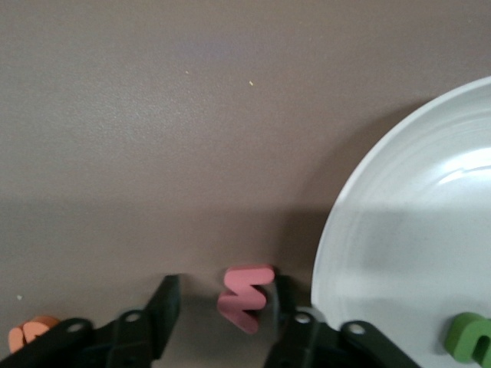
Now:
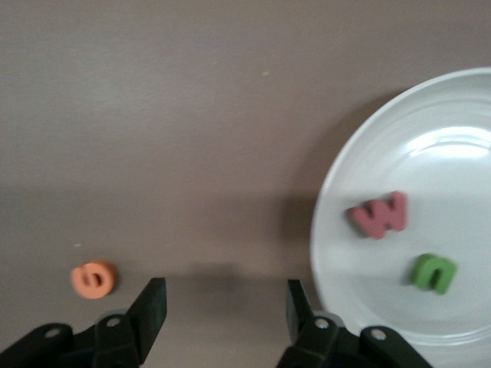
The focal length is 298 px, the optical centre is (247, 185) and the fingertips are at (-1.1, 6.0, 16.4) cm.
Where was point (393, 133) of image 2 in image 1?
[416, 153]
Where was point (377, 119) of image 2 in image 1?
[397, 136]
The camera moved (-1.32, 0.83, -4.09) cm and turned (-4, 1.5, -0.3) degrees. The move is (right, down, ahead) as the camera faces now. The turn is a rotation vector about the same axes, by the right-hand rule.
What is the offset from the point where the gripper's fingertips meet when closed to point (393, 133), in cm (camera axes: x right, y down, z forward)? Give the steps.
Match in image 1: (416, 153)
Lens distortion: small
With the camera's turn undone = (416, 153) rotated by (4, -1.5, 0.3) degrees = (408, 133)
Parallax in x = 408 - 393 = 15 px
Pixels from centre = 408 - 247 = 161 px
Depth = (focal length · move right - pixels from centre · move ahead) / parallax = (298 · (-1.32) - 161 · (-4.09)) / 15 = (-393.36 - (-658.49)) / 15 = 265.13 / 15 = 17.7 cm
Right of the camera = (x - centre x) · depth / focal length = (393 - 247) · 17.7 / 298 = 8.7 cm
Down from the camera = (y - centre y) · depth / focal length = (133 - 185) · 17.7 / 298 = -3.1 cm
From the fingertips = (right, down, depth) - fingertips = (8.7, -3.1, 17.7) - (-1.1, 6.0, 16.4) = (9.8, -9.1, 1.3) cm
If I closed now, would that point be between the fingertips? no
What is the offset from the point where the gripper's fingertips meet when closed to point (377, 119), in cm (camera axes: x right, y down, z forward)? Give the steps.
Match in image 1: (397, 136)
Lens distortion: small, but the parallax is too slight for a reliable depth
Depth by eye ≈ 17.1 cm
Right of the camera = (x - centre x) · depth / focal length = (377 - 247) · 17.1 / 298 = 7.5 cm
Down from the camera = (y - centre y) · depth / focal length = (119 - 185) · 17.1 / 298 = -3.8 cm
From the fingertips = (right, down, depth) - fingertips = (7.5, -3.8, 17.1) - (-1.1, 6.0, 16.4) = (8.6, -9.8, 0.7) cm
If I closed now, would that point be between the fingertips? no
